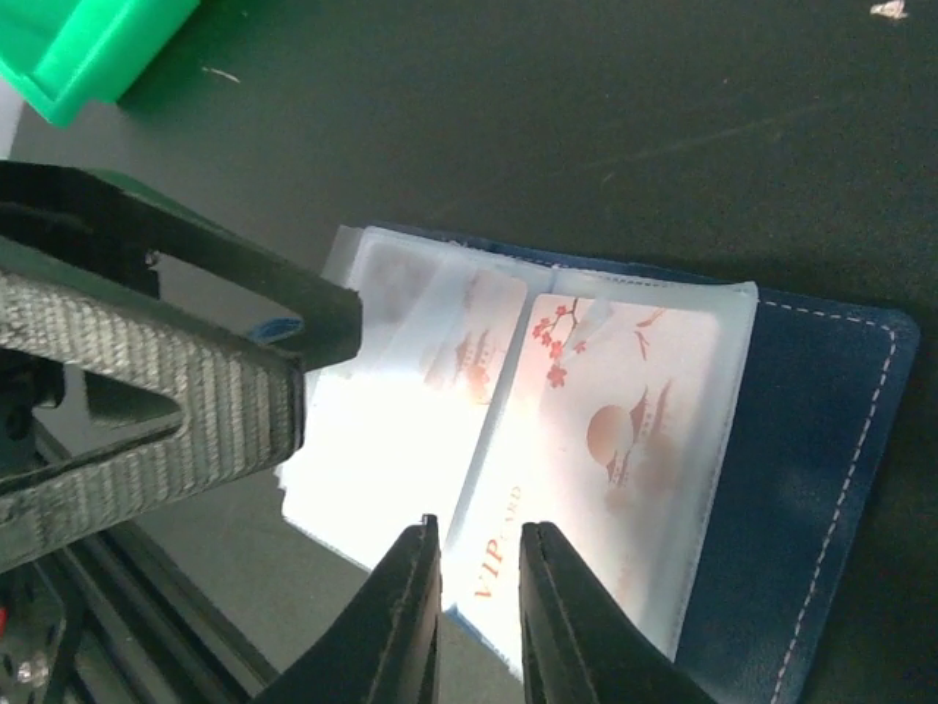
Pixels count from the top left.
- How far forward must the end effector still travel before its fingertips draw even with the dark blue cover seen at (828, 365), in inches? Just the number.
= 1.3
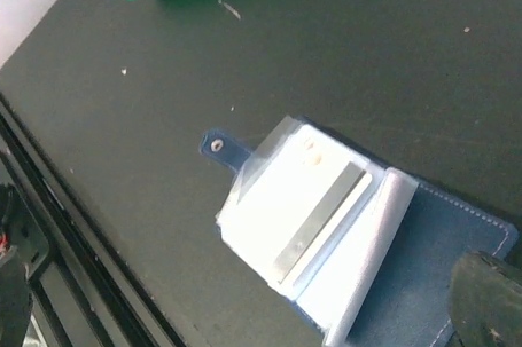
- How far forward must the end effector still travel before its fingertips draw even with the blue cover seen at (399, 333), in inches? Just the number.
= 3.3
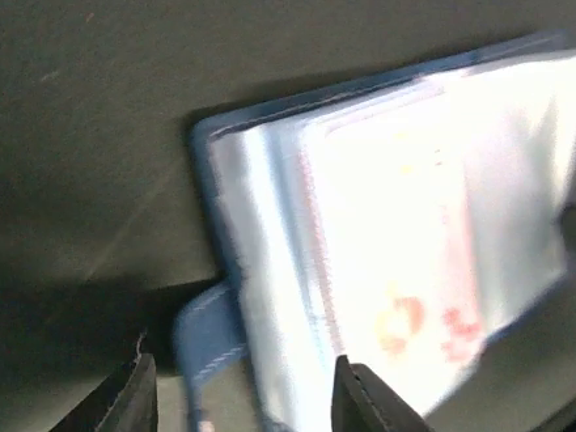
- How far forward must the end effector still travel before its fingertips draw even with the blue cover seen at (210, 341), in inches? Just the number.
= 1.1
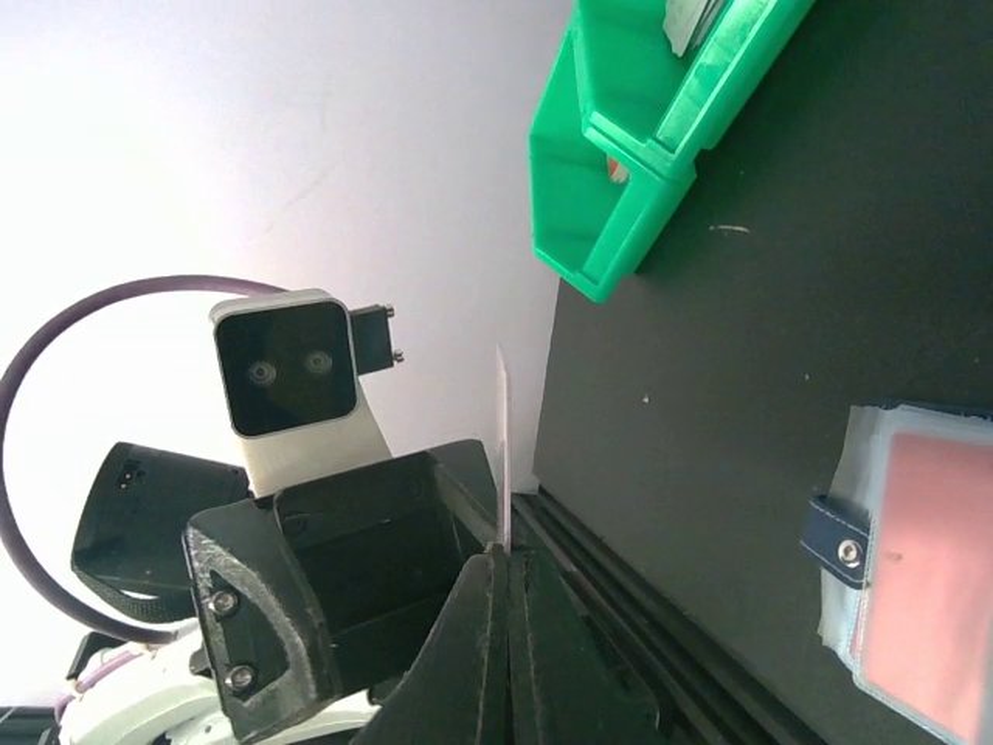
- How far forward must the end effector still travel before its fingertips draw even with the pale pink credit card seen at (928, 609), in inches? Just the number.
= 2.6
